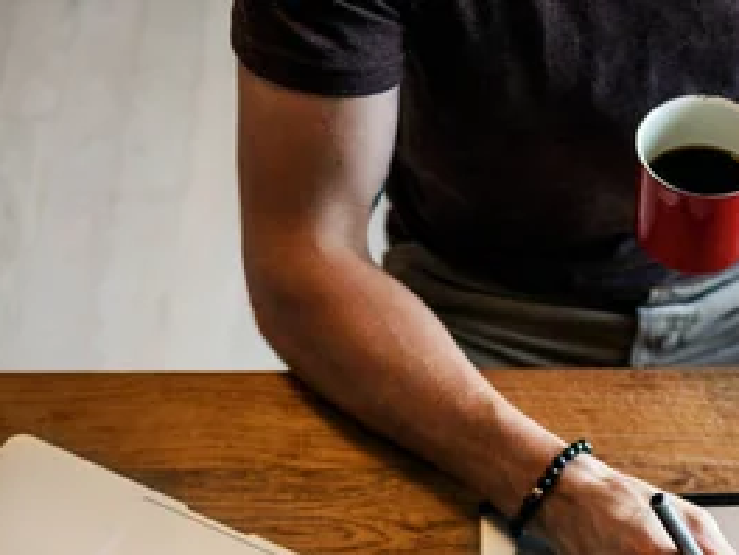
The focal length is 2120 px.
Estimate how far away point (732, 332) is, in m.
1.745
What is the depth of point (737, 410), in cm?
148.6
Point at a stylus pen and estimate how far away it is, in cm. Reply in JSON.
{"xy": [692, 553], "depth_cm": 134.6}
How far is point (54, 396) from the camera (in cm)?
149.1
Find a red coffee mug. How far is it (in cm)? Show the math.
Position in the image: (701, 211)
Opposite edges: (692, 270), (709, 99)
Apparent size = sqrt((709 - 692)**2 + (270 - 99)**2) = 172 px
Physical size ~ 11.1 cm
Depth = focal length * physical size / apparent size = 2120 * 11.1 / 172 = 136.8 cm
